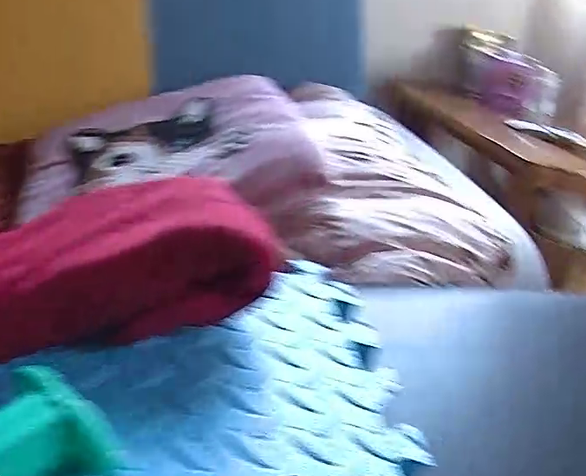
Question: Less than 700 millimeters between the lens and the spot at (548, 322)? Reply YES or NO.
Answer: YES

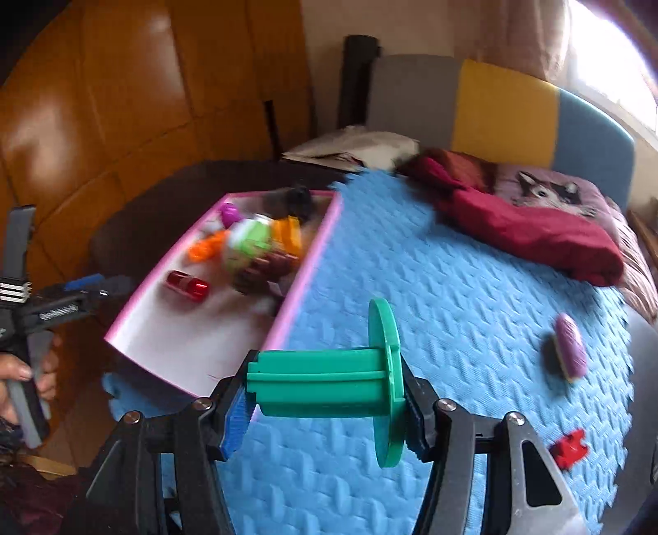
Question: Less than 900 millimeters between the lens and the spot at (142, 250)? Reply YES or NO.
Answer: YES

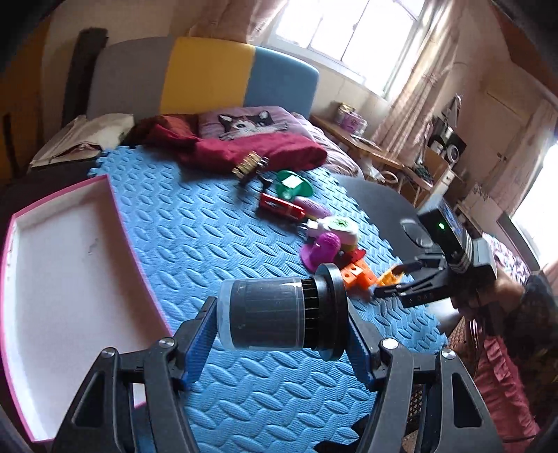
Question: Less than 200 millimeters between the lens and the spot at (360, 210)? Reply YES or NO.
Answer: NO

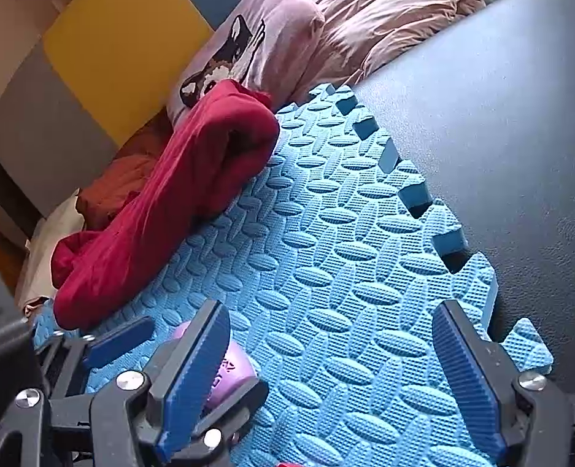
Question: Less than 400 millimeters between the lens and the spot at (170, 75)? Reply YES or NO.
Answer: NO

